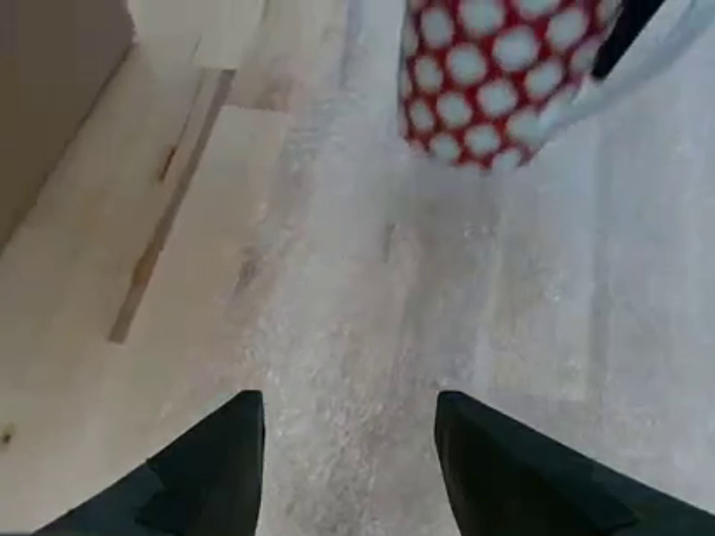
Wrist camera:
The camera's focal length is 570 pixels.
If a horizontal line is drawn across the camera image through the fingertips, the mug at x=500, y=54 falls above it.
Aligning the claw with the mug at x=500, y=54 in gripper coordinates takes 6.1 cm right and 7.6 cm up.
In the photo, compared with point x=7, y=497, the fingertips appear higher.
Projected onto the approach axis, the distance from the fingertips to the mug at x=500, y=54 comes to 12.6 cm.
